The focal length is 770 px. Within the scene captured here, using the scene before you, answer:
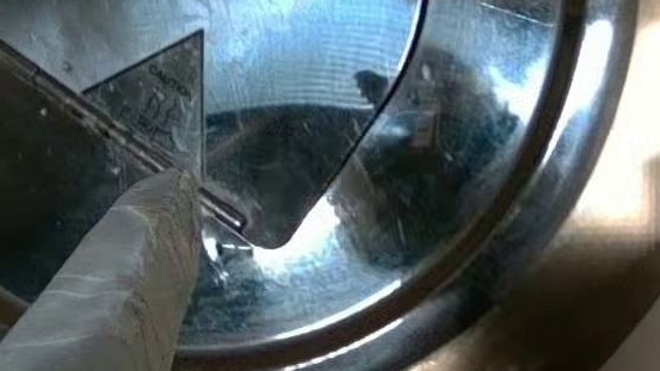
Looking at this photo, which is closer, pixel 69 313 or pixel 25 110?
pixel 69 313

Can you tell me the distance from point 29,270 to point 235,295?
0.199 feet

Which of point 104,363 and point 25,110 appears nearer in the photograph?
point 104,363

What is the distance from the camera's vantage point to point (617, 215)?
20.2cm

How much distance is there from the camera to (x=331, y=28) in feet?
0.706

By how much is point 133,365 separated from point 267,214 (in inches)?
5.15

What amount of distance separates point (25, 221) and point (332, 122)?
95mm

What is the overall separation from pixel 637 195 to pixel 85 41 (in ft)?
0.526

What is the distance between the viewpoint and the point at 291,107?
0.718ft

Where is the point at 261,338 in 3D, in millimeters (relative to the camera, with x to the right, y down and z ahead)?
(-19, 44, 223)

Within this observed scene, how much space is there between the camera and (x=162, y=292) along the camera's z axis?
10.6cm

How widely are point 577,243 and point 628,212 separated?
16mm

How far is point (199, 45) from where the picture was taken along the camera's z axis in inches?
8.80

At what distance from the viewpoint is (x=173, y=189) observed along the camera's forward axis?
12.0 centimetres

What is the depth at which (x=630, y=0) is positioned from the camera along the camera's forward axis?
198 millimetres

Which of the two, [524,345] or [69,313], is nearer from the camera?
[69,313]

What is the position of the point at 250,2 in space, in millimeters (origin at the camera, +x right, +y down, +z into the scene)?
(-21, -50, 220)

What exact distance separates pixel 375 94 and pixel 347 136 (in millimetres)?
14

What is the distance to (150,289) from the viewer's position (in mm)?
102

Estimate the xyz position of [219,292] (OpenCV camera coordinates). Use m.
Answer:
(-0.031, 0.031, 0.226)

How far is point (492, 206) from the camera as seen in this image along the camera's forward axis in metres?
0.208
